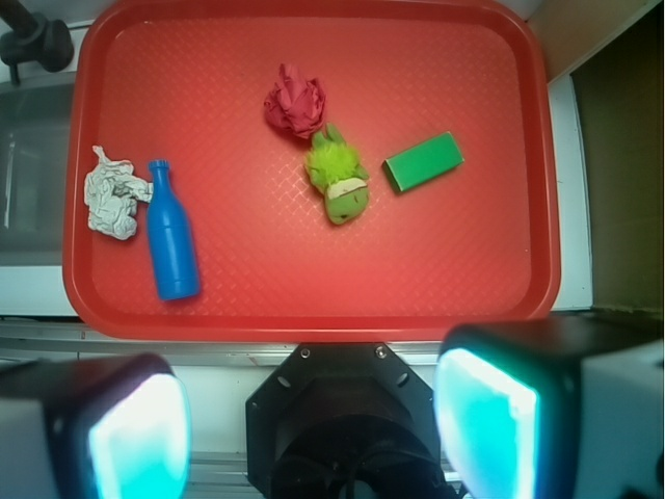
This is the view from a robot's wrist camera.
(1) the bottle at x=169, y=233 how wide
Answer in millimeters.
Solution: about 32 millimeters
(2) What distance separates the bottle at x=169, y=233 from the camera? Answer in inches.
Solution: about 10.1 inches
